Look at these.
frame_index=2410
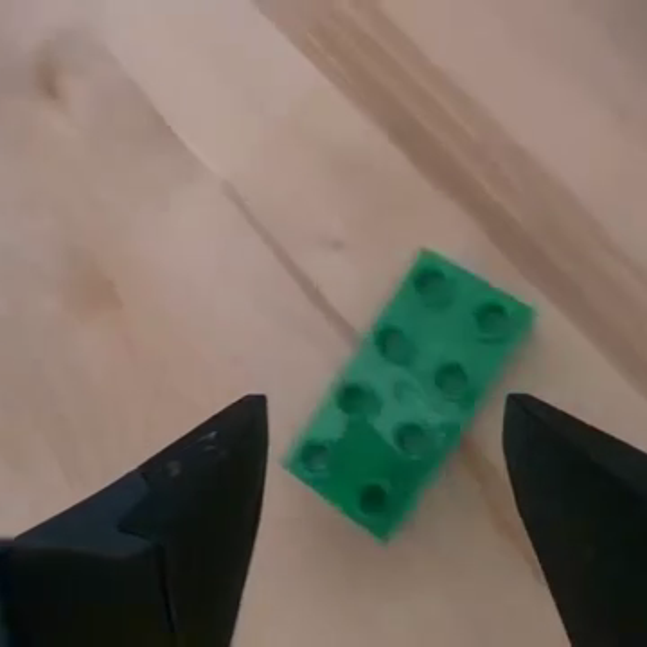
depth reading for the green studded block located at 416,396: 5.2 inches.
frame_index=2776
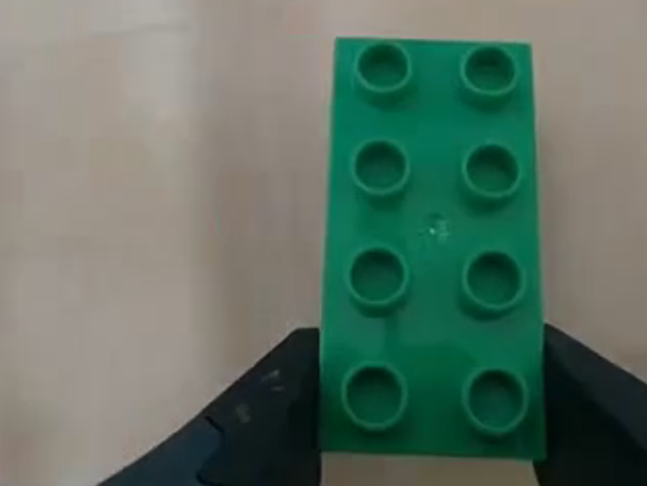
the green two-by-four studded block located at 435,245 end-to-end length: 2.3 inches.
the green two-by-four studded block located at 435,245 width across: 1.2 inches.
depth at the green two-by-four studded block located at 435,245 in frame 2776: 3.6 inches.
